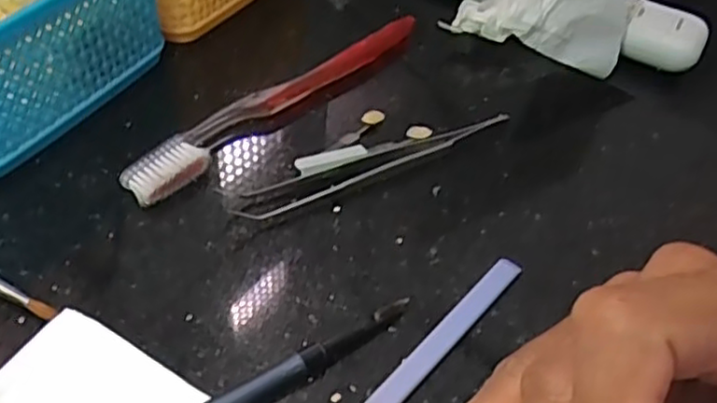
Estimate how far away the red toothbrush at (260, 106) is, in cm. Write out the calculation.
Edge pixels: (128, 193), (410, 17)
Physical size across the view ≈ 16.1 cm
Size in pixels = √((410 - 128)² + (193 - 17)²) = 332 px
Focal length ≈ 680 px
Depth = focal length · physical size / size in pixels = 680 · 16.1 / 332 = 33.0 cm
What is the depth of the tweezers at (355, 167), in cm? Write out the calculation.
Edge pixels: (250, 219), (500, 114)
Physical size across the view ≈ 12.2 cm
Size in pixels = √((500 - 250)² + (219 - 114)²) = 271 px
Depth = focal length · physical size / size in pixels = 680 · 12.2 / 271 = 30.6 cm
